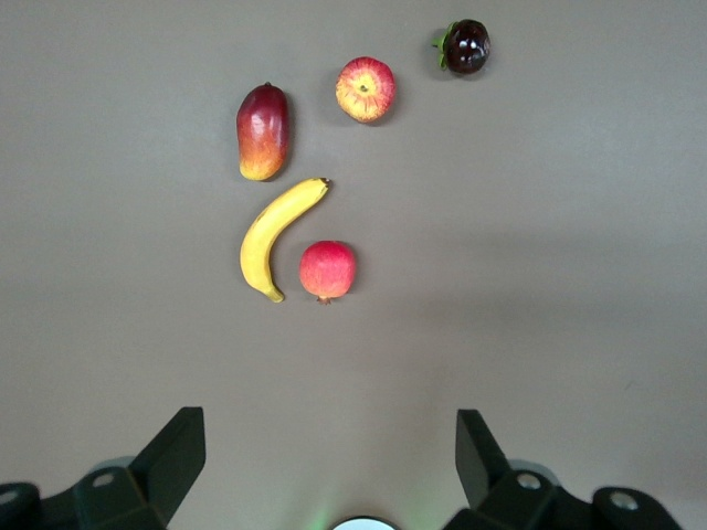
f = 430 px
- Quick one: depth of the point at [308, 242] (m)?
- 0.621 m
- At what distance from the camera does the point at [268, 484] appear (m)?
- 0.709 m
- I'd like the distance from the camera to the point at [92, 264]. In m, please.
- 0.645 m
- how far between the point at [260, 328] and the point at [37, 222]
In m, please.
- 0.369 m
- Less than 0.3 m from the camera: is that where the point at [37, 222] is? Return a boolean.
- false
